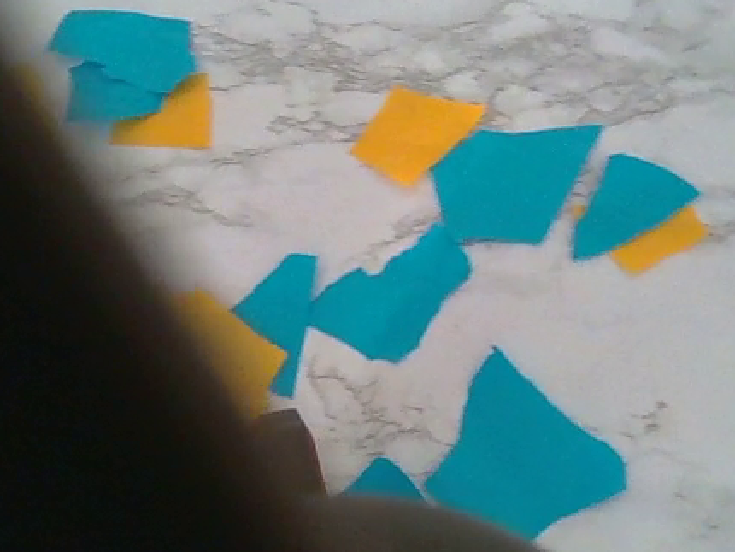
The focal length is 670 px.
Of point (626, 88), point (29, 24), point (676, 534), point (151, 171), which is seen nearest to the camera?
point (676, 534)

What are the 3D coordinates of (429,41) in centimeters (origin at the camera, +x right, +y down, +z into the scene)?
(3.4, -12.8, 37.5)

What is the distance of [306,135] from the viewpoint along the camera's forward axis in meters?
0.345

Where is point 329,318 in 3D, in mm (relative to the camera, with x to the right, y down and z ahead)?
(-17, 19, 298)

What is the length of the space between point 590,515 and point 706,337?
0.310 ft

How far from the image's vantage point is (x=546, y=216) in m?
0.322

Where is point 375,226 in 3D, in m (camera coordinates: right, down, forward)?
(0.003, -0.023, 0.320)

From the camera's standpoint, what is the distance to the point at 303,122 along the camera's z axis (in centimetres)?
35.0

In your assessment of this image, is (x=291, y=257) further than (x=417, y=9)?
No

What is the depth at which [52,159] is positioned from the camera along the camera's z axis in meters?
0.337

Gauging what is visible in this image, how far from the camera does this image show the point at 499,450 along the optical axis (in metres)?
0.270

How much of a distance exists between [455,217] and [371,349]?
0.077 meters

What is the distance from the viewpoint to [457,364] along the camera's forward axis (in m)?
0.288

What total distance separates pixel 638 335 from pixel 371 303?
11.5cm

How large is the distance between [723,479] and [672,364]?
4.8 cm

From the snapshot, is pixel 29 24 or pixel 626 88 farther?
pixel 29 24

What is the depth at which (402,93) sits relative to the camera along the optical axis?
0.358 metres

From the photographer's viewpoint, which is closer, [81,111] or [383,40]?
[81,111]

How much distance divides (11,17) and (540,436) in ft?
1.223

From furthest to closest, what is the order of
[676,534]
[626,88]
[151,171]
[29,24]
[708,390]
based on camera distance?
1. [29,24]
2. [626,88]
3. [151,171]
4. [708,390]
5. [676,534]

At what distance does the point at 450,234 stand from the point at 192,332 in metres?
0.126

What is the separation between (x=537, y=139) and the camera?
1.124 ft

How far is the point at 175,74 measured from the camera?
1.185 feet
